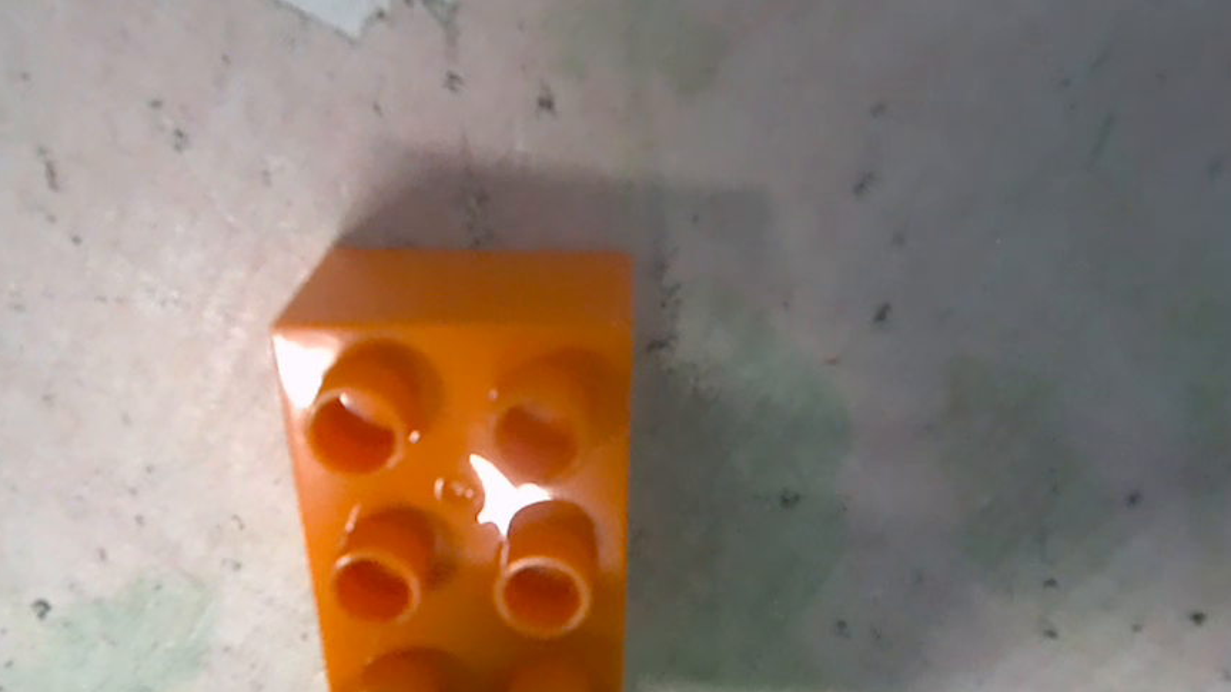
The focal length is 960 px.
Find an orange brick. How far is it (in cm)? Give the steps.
Pixel: (452, 360)
Edge pixels: (300, 502), (626, 507)
Size in the image = sqrt((626 - 300)^2 + (507 - 502)^2) = 326 px
Actual size: about 3.1 cm
Depth = focal length * actual size / size in the image = 960 * 3.1 / 326 = 9.1 cm
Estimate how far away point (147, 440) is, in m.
0.11
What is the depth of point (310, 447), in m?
0.09
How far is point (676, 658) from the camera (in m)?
0.12
